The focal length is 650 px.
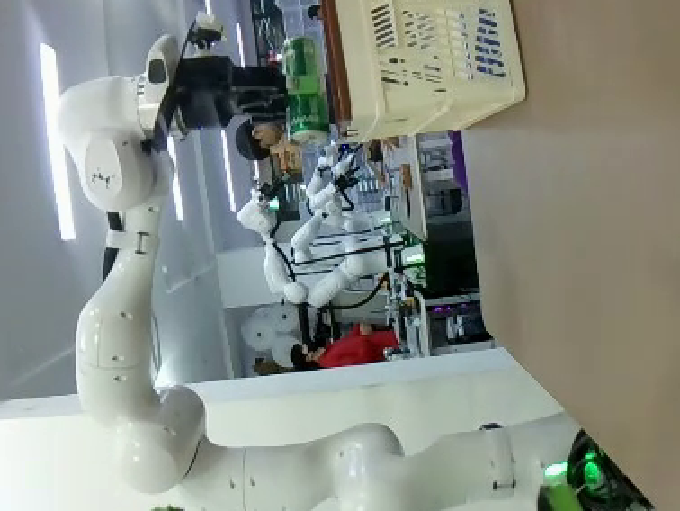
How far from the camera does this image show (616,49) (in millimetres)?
420

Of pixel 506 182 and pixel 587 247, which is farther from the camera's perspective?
pixel 506 182

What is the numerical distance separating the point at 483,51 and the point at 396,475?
1.816ft

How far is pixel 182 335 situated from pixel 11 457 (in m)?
2.479

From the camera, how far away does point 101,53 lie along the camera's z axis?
11.126 feet

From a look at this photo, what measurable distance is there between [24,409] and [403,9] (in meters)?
1.847

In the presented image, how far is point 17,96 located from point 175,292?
78.79 inches

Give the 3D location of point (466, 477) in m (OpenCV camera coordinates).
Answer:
(0.178, 0.306, 0.860)

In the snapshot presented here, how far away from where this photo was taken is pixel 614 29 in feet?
1.359

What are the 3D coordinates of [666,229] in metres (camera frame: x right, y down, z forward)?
(0.209, -0.019, 0.385)

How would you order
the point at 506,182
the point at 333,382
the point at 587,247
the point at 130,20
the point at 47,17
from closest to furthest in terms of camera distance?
the point at 587,247
the point at 506,182
the point at 333,382
the point at 47,17
the point at 130,20

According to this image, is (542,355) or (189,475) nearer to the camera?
(542,355)

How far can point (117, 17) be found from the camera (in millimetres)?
3556

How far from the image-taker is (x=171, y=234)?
4.297 metres

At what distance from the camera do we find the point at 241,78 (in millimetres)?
795

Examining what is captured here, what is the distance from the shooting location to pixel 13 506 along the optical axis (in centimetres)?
182.7

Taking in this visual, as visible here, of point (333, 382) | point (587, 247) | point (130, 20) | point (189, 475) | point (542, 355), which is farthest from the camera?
point (130, 20)

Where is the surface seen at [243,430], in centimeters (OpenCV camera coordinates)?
(-26.1, 47.4, 171.8)

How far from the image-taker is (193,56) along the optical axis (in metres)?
0.798

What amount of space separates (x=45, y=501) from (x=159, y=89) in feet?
5.238

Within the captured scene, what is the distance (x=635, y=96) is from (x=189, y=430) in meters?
0.757

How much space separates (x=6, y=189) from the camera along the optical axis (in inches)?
95.02
